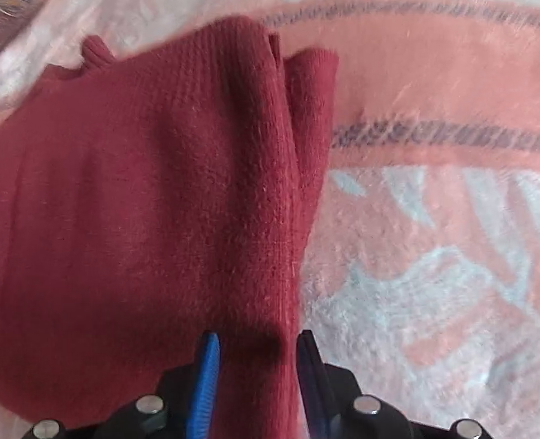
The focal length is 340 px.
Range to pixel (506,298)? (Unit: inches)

about 5.4 in

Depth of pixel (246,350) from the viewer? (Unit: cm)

about 13.8 cm

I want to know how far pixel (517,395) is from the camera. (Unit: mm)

about 121 mm

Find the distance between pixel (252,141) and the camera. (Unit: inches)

about 6.3 in

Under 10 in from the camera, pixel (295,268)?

yes

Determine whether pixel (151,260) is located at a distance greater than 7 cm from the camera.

yes

